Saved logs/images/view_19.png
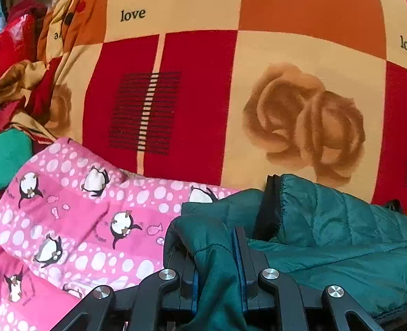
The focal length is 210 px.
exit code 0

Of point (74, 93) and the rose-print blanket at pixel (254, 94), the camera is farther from point (74, 93).
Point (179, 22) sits 312 mm from the camera.
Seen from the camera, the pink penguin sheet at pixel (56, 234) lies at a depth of 239 mm.
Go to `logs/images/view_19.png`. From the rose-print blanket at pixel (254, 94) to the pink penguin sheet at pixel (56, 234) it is 352 mm.
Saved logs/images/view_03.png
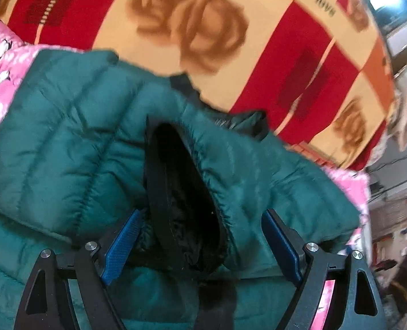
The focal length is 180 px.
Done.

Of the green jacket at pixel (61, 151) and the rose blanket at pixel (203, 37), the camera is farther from the rose blanket.
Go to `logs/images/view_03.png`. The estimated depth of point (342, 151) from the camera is 421 mm.
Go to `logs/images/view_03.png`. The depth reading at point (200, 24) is 208 mm.
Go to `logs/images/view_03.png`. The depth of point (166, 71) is 244 mm.
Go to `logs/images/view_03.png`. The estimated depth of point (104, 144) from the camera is 115 mm.
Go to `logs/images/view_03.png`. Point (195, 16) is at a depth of 199 mm.
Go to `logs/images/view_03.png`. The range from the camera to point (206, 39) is 225 mm.
